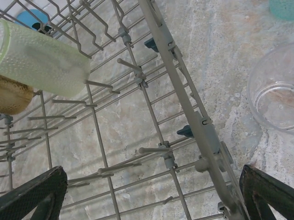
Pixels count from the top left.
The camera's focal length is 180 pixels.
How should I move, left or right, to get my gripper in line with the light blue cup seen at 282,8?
right

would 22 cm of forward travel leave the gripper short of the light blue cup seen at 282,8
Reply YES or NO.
NO

